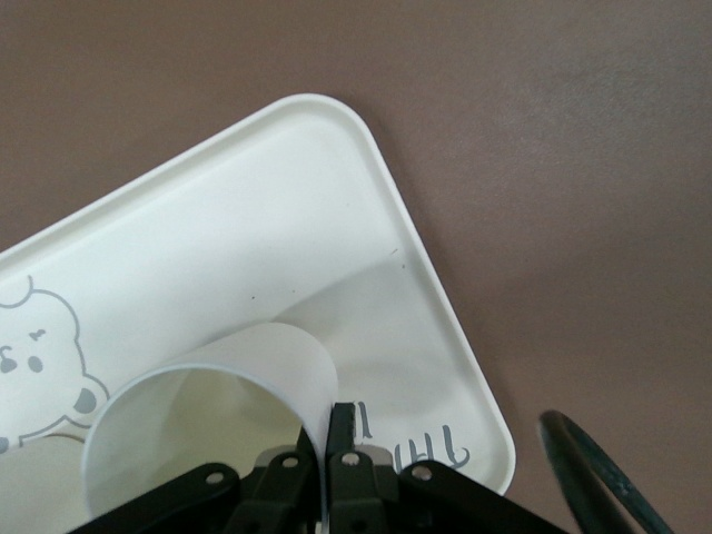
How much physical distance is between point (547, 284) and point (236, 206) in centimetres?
15.9

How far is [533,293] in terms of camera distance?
0.691ft

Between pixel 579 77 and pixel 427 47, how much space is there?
0.071m

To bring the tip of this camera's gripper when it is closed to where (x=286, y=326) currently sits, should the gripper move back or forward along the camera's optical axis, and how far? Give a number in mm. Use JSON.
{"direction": "forward", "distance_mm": 52}

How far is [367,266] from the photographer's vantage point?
215mm

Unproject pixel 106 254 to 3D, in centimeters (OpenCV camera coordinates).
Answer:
(-13.5, -0.8, 22.8)

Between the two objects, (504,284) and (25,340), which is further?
(25,340)

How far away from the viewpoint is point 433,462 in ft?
0.369

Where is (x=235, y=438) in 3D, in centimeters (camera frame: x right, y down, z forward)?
(-5.4, 7.5, 18.8)

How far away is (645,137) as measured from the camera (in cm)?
19.6

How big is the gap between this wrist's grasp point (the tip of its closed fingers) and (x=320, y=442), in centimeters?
3.4

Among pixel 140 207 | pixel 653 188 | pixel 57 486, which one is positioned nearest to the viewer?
pixel 653 188

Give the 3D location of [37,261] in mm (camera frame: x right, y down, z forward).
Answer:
(-176, -4, 233)

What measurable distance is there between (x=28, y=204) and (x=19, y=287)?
0.154 feet

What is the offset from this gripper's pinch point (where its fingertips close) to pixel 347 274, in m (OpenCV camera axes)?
(0.005, -0.057, 0.053)

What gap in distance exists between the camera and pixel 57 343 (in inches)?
9.43

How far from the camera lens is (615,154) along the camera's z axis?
7.81 inches

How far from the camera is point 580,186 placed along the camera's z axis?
20.2 cm

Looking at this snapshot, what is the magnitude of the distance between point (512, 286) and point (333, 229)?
0.092 meters

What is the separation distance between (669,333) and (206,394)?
219 millimetres

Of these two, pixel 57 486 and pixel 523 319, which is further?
pixel 57 486

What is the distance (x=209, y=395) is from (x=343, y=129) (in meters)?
0.136

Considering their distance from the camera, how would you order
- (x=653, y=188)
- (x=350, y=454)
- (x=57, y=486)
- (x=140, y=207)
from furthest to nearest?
(x=57, y=486) → (x=140, y=207) → (x=653, y=188) → (x=350, y=454)

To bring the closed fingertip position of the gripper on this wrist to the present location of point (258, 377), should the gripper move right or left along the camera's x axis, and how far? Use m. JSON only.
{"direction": "left", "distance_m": 0.018}

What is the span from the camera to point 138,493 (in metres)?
0.137

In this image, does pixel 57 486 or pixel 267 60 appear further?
pixel 57 486

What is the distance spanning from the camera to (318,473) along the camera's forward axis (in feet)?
0.412
